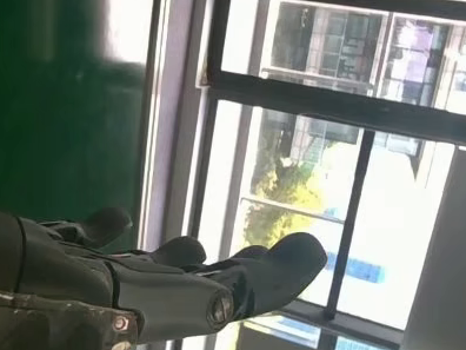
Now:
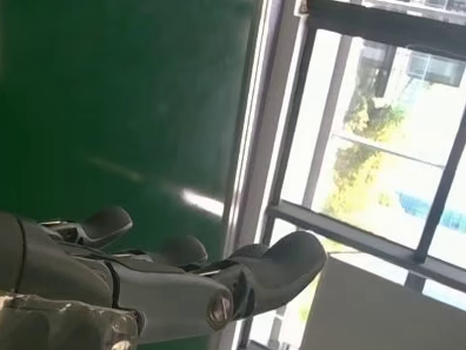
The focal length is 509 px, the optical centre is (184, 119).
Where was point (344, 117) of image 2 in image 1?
[252, 180]
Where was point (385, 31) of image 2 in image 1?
[280, 100]
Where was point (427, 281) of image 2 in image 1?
[338, 338]
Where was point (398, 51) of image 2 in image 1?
[297, 114]
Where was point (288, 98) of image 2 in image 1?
[200, 164]
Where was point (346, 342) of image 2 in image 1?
out of view
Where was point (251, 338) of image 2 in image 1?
out of view
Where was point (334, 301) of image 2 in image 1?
out of view
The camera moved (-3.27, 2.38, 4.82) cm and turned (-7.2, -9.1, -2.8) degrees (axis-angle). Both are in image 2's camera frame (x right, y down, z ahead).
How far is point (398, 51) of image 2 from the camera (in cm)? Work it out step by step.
Same point in image 1: (297, 114)
Lens distortion: small
Without the rotation = (297, 114) rotated by (7.2, 9.1, 2.8) degrees = (389, 56)
Parallax in x = 389 - 398 = -9 px, too small to triangulate
Estimated depth: about 266.9 cm
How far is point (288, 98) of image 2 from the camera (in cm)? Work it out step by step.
Same point in image 1: (200, 164)
Lens distortion: small
Without the rotation = (200, 164) rotated by (7.2, 9.1, 2.8) degrees = (281, 103)
Parallax in x = 281 - 288 = -7 px, too small to triangulate
Estimated depth: about 285.6 cm
